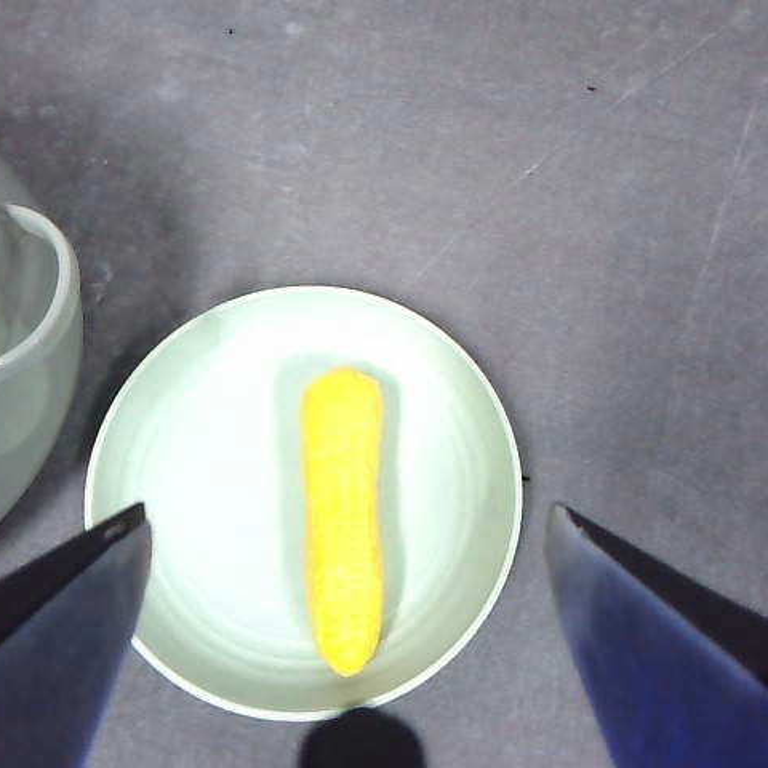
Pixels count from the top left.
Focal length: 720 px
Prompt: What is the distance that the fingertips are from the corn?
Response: 186 mm

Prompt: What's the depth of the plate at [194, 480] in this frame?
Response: 359 mm

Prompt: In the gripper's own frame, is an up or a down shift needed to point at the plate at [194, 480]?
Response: down

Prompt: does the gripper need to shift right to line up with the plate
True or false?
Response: false

